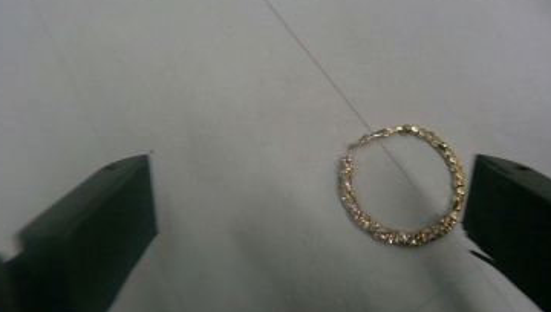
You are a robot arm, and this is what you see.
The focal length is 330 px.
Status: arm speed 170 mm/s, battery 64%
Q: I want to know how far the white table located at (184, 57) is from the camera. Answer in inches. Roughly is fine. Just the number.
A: 6
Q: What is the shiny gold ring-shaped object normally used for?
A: Wearing as jewelry
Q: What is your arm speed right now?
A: My arm speed is 170 mm/s.
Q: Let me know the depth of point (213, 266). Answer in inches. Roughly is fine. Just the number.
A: 5
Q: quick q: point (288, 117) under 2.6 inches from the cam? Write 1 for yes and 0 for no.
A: 0
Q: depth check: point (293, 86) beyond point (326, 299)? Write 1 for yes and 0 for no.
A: 1
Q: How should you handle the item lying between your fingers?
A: Gently, so it doesn't bend
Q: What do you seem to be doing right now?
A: Getting ready to grasp a piece of jewelry
